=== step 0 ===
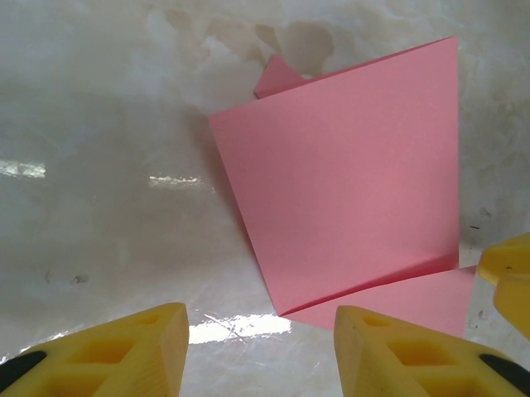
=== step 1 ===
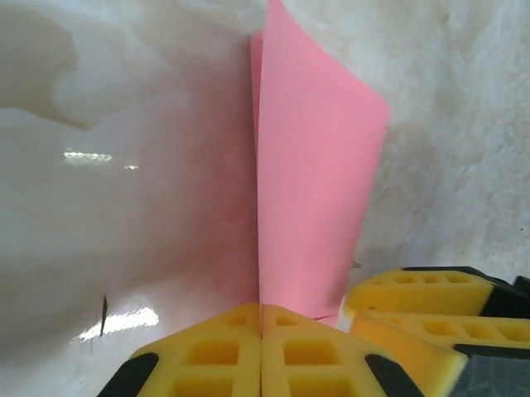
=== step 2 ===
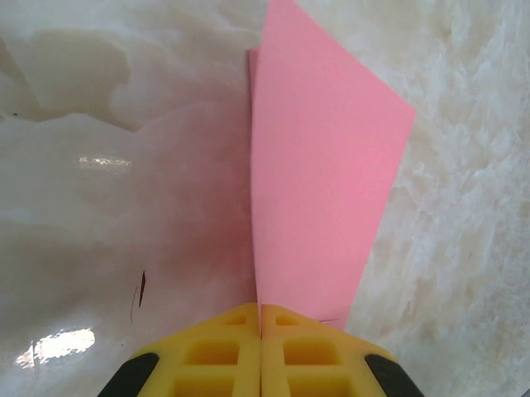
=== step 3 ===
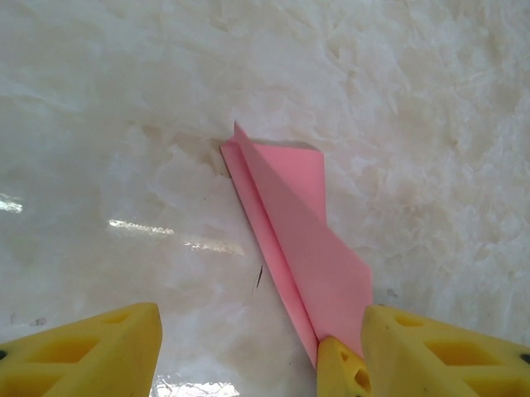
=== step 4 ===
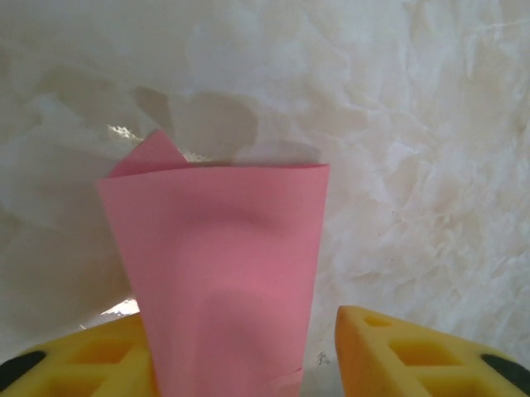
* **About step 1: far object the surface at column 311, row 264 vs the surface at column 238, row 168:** the surface at column 311, row 264
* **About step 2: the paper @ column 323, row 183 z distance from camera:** 15.9 centimetres
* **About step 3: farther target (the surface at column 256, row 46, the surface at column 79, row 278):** the surface at column 256, row 46
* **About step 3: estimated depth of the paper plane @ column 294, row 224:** 19.0 centimetres
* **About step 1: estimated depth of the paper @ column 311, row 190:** 14.6 centimetres
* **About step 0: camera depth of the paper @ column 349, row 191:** 13.8 centimetres
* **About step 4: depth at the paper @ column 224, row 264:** 9.2 centimetres
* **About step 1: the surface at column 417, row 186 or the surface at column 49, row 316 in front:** the surface at column 49, row 316
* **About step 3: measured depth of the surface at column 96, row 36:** 15.6 centimetres
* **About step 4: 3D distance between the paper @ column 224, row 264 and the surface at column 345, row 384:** 4.5 centimetres
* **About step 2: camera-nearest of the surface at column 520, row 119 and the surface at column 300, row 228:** the surface at column 300, row 228
